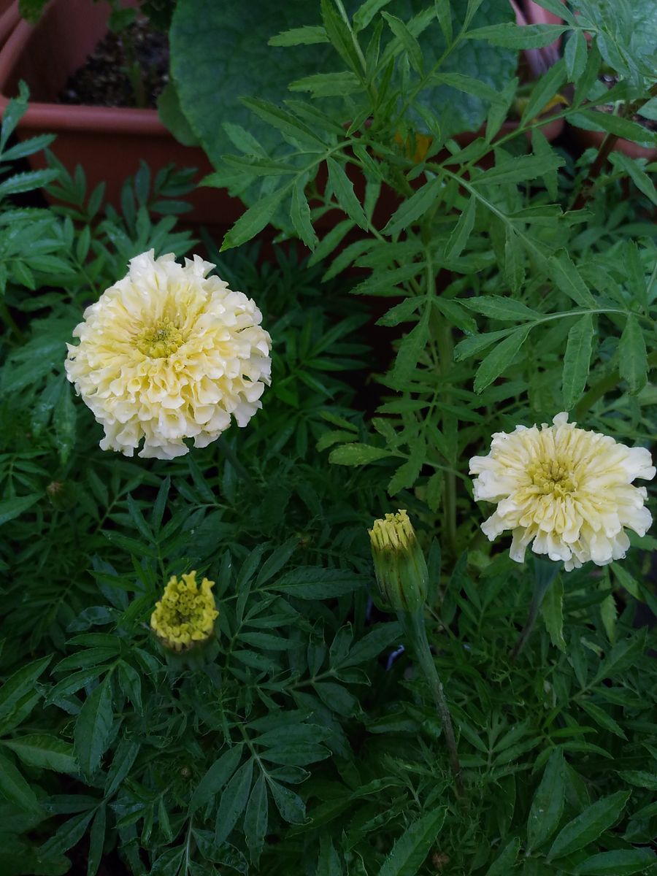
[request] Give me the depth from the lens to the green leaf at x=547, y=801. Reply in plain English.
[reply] From where the picture was taken, the green leaf at x=547, y=801 is about 37 cm away.
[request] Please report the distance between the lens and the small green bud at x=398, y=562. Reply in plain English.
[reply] From the lens, the small green bud at x=398, y=562 is about 36 cm away.
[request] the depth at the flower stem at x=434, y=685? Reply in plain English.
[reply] Measured from the camera, the flower stem at x=434, y=685 is 38 cm away.
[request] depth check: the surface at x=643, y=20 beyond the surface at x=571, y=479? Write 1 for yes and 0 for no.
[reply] 1
